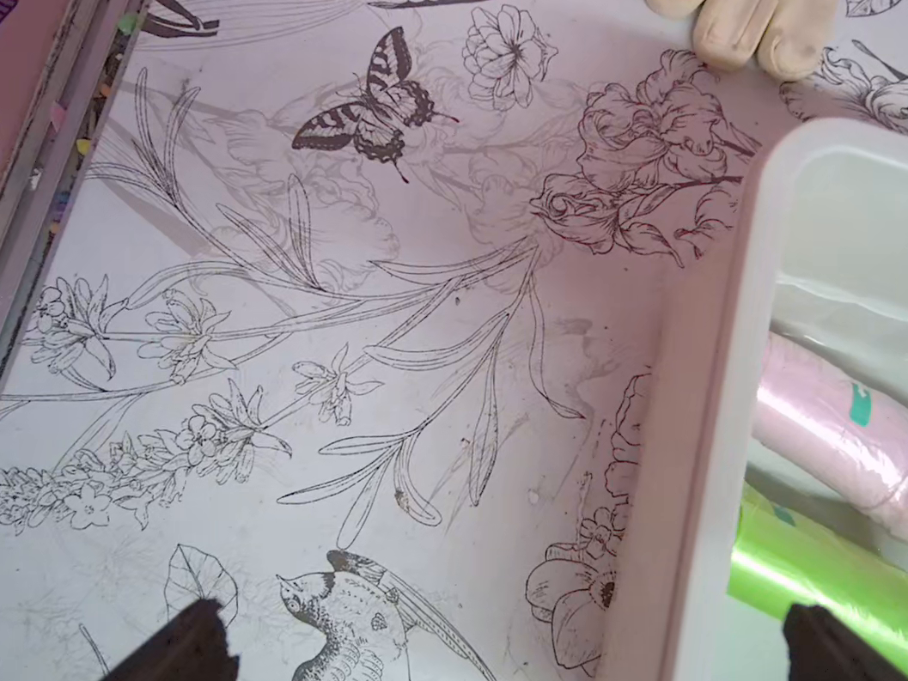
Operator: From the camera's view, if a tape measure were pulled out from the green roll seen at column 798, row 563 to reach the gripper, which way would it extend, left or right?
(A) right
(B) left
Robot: B
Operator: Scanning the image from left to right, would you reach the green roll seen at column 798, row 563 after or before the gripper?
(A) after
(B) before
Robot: A
